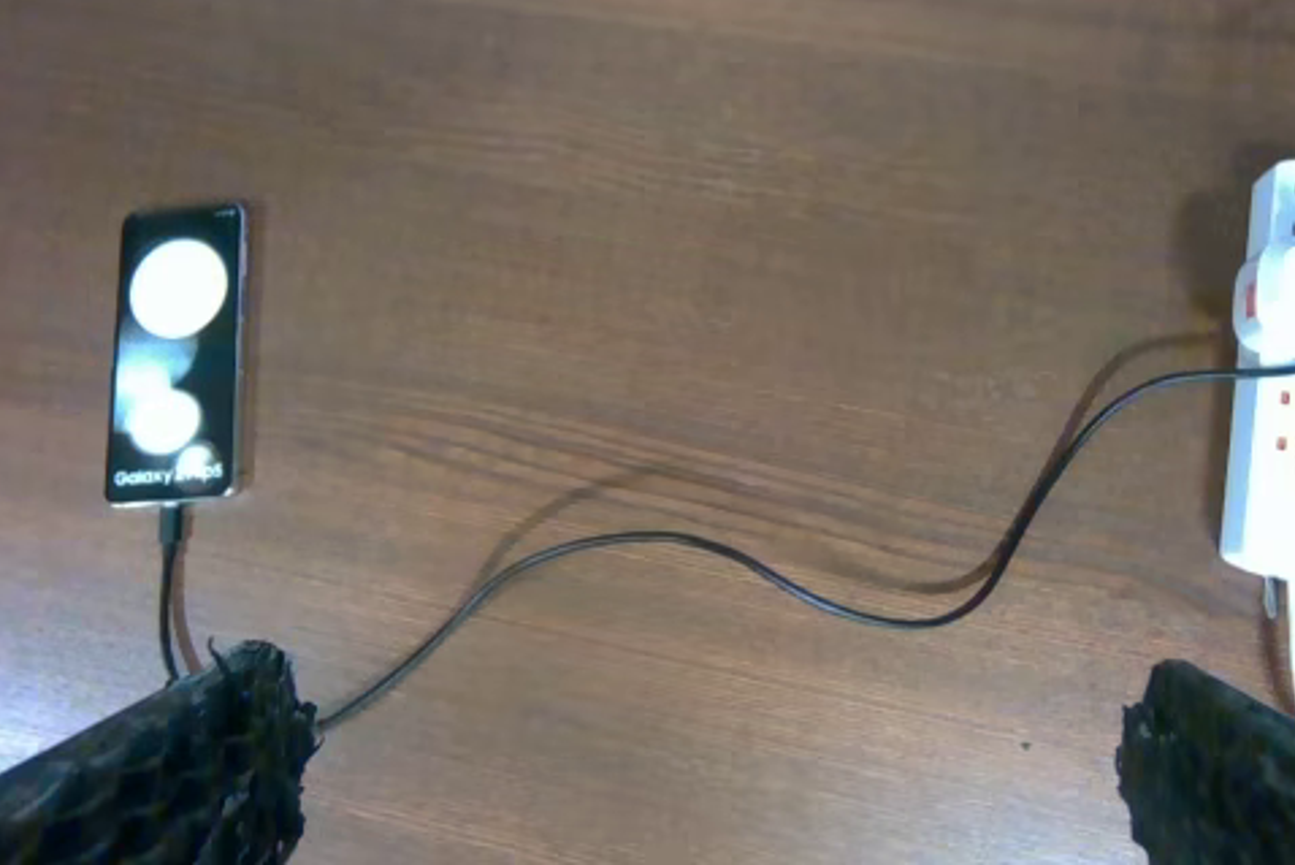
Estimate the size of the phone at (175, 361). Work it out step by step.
Real size ≈ 16.4 cm
Opposite edges: (174, 501), (178, 210)
Size in the image = sqrt((178 - 174)^2 + (501 - 210)^2) = 291 px
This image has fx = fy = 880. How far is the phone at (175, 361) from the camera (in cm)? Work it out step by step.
Depth = focal length * real size / size in the image = 880 * 16.4 / 291 = 49.6 cm
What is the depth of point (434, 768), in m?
0.427
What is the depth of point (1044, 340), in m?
0.458
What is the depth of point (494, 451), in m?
0.461
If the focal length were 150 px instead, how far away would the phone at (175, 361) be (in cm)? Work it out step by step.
Depth = focal length * real size / size in the image = 150 * 16.4 / 291 = 8.5 cm
